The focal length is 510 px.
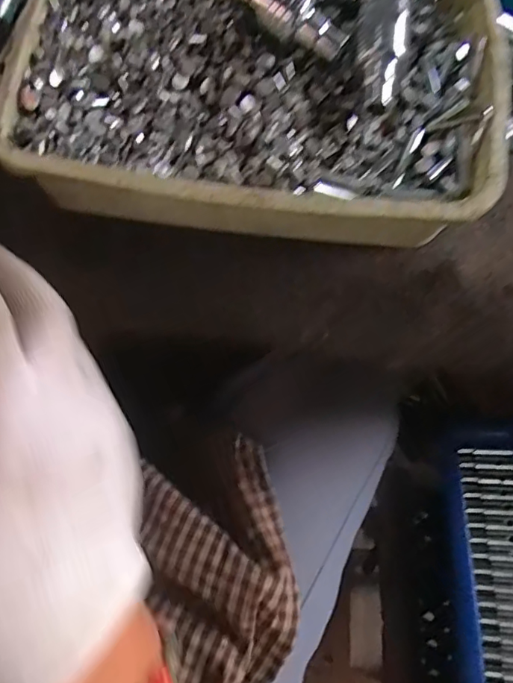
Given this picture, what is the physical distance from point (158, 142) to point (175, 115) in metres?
0.013

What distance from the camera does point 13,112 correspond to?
0.203 m

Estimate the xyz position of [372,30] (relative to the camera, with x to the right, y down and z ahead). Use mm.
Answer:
(46, -124, 200)

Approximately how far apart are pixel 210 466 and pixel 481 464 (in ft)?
0.914

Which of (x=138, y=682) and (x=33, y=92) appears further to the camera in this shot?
(x=33, y=92)

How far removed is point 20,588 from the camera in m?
0.156

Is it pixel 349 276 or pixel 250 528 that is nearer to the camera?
pixel 349 276

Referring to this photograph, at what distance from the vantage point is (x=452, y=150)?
206mm

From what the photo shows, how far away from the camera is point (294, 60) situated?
0.211 m

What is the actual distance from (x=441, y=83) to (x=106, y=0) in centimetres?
15.5

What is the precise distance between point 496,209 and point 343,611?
0.634 metres

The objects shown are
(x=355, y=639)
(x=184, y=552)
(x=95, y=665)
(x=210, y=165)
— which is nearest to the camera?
(x=95, y=665)

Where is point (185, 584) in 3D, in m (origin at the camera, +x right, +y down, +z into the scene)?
(-0.042, 0.145, 0.313)

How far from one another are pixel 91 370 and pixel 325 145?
128mm

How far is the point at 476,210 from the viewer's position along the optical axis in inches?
7.53

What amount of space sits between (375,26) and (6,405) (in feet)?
0.639

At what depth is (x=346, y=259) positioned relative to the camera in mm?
229

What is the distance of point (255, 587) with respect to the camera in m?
0.302

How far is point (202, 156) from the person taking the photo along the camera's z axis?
0.656ft

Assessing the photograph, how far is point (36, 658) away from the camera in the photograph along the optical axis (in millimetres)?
158

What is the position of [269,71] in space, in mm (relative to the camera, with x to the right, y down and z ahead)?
(6, -112, 208)

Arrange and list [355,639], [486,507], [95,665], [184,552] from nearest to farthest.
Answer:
[95,665] → [184,552] → [486,507] → [355,639]

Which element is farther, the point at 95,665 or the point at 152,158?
the point at 152,158
